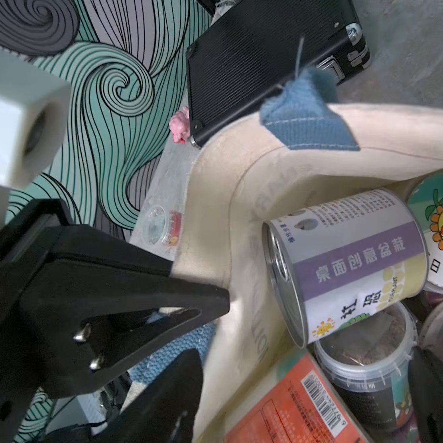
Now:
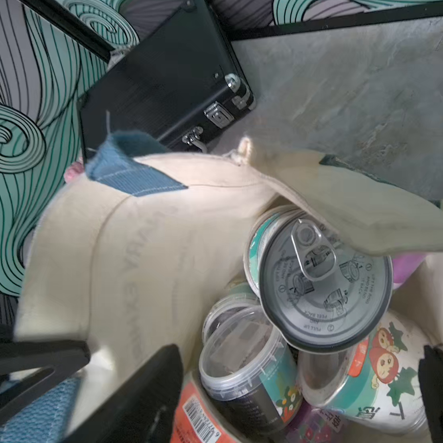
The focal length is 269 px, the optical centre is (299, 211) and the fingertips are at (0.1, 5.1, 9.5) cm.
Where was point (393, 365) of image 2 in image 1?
out of view
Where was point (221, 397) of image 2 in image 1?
[346, 386]
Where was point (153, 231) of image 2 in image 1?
[281, 187]
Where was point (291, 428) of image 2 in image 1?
[401, 431]
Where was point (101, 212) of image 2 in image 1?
[248, 158]
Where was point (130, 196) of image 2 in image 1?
[282, 147]
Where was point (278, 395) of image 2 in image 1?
[400, 397]
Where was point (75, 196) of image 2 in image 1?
[233, 138]
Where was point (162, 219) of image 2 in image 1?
[293, 176]
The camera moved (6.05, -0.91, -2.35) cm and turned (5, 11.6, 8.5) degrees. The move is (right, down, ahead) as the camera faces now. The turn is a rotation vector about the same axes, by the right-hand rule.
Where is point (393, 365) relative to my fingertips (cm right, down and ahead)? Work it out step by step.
Same point in image 1: out of view, so can't triangulate
Depth by eye: about 18.0 cm
Right of the camera: about 6.3 cm
Down from the camera: about 9.6 cm
Offset = (right, down, depth) - fingertips = (6.3, 9.6, 18.0) - (0.1, 5.1, 9.5) = (6.2, 4.5, 8.5) cm
Would closing now pinch that exact spot? no
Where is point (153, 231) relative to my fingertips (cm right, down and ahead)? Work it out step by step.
Same point in image 1: (281, 187)
Lens distortion: small
Without the rotation = (281, 187) rotated by (-5, -11.6, -8.5) degrees = (223, 217)
Parallax in x = 223 - 153 = 70 px
Pixels from centre = 223 - 299 = -76 px
Depth = (focal length * move right - pixels from centre * move ahead) / parallax = (269 * 6.05 - (-76) * (-2.35)) / 70 = (1627.45 - 178.6) / 70 = 1448.85 / 70 = 20.7 cm
Right of the camera = (x - centre x) * depth / focal length = (153 - 299) * 20.7 / 269 = -11.2 cm
Down from the camera = (y - centre y) * depth / focal length = (231 - 211) * 20.7 / 269 = 1.5 cm
Offset = (right, down, depth) - fingertips = (-11.2, 1.5, 20.7) - (0.1, 5.1, 9.5) = (-11.3, -3.6, 11.2) cm
Would closing now pinch that exact spot? no
